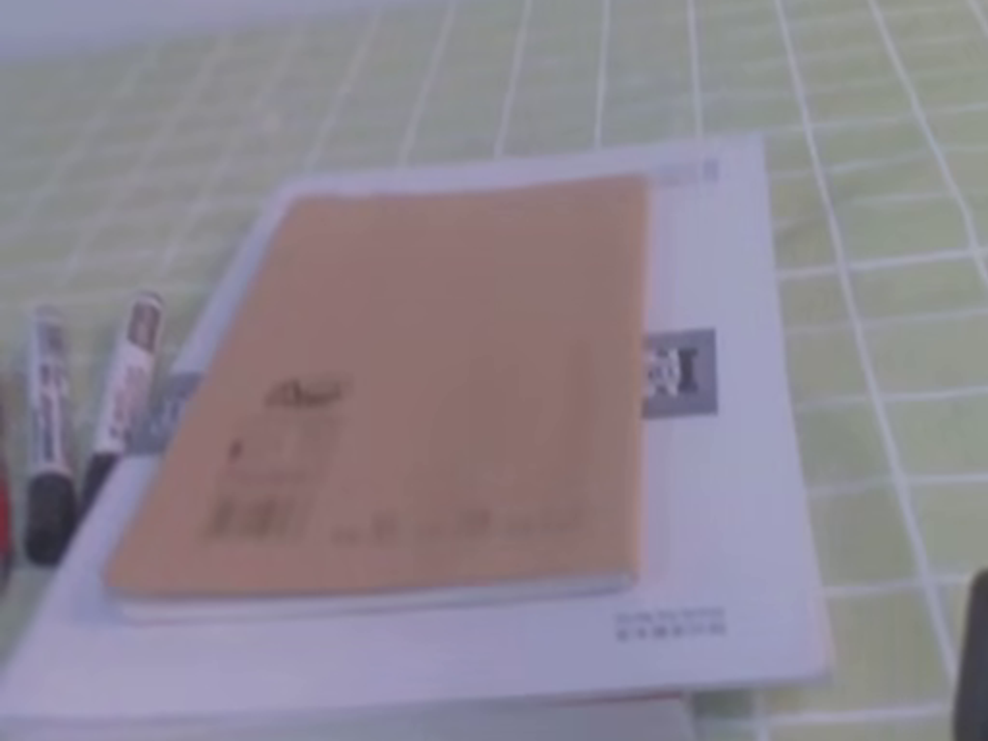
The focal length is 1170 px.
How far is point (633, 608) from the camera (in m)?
0.288
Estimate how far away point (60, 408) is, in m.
0.416
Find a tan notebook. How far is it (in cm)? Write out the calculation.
Pixel: (410, 427)
Edge pixels: (187, 407), (642, 384)
Size in pixels = √((642 − 187)² + (407 − 384)²) = 456 px
Actual size ≈ 14.1 cm
Distance = focal length × actual size / size in pixels = 1170 × 14.1 / 456 = 36.2 cm
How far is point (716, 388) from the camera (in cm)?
34.9
